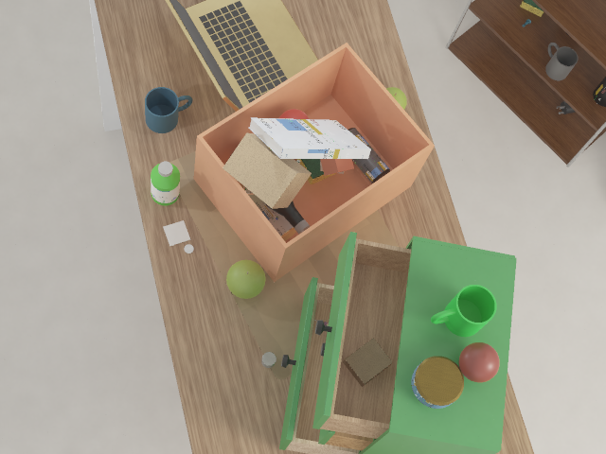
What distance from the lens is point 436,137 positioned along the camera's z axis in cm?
326.8

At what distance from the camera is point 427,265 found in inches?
71.74

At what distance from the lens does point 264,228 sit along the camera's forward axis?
2.064 metres

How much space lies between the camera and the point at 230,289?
2.168 meters

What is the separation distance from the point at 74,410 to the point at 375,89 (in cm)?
128.0

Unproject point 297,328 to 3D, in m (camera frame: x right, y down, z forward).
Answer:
(-0.011, 0.220, 2.198)

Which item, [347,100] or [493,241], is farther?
[493,241]

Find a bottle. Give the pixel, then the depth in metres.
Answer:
[165,183], 2.164 metres

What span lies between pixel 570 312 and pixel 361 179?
109.5 cm

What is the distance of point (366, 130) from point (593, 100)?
1.051 meters

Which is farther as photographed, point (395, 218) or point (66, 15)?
point (66, 15)

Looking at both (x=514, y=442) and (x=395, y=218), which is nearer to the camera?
(x=514, y=442)

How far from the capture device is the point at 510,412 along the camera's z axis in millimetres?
2194

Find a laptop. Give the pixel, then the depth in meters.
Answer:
(244, 45), 2.417 meters

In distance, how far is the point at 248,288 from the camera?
7.039 feet

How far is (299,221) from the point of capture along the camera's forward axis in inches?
85.53

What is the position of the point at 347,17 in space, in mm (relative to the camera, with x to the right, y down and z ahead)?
(108, -514, 2498)

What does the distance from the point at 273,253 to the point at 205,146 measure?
260 mm

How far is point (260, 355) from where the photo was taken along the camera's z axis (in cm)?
216.8
